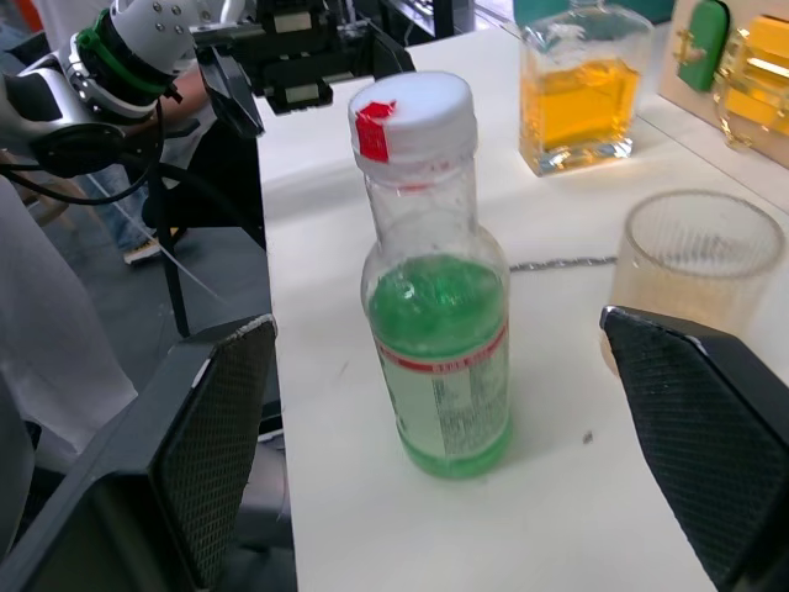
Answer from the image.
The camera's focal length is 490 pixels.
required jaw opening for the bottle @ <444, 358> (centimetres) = 6
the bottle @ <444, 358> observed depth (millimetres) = 188
